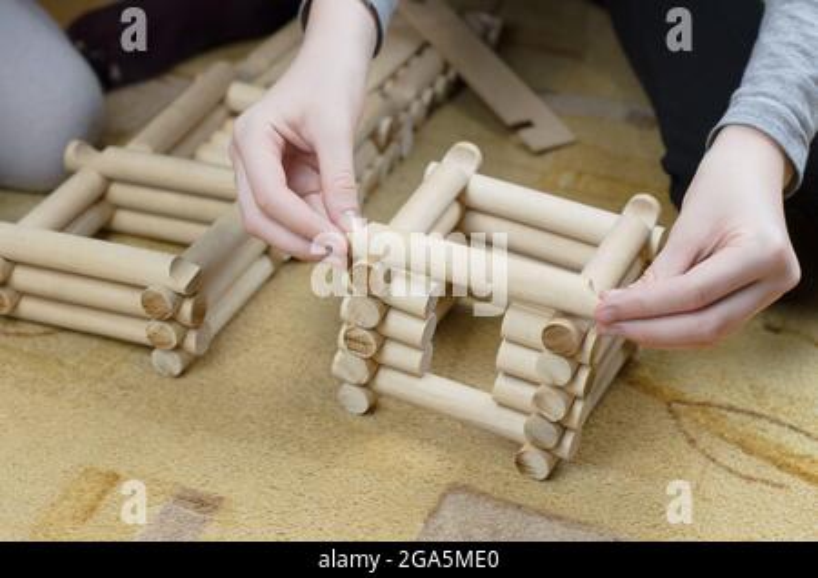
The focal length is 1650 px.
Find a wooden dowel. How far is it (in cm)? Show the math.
Position in the image: (475, 262)
Edges: (351, 237), (598, 300)
Size in the image = √((598 − 351)² + (300 − 237)²) = 255 px
Actual size ≈ 14.7 cm
Distance = focal length × actual size ÷ size in the image = 1650 × 14.7 ÷ 255 = 95.1 cm
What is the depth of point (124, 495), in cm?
97.2
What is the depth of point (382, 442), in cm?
101.7
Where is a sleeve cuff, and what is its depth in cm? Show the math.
Position in the image: (773, 129)
Edges: (733, 100), (806, 160)
Size in the image = √((806 − 733)² + (160 − 100)²) = 94 px
Actual size ≈ 5.4 cm
Distance = focal length × actual size ÷ size in the image = 1650 × 5.4 ÷ 94 = 94.8 cm
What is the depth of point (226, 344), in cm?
109.1
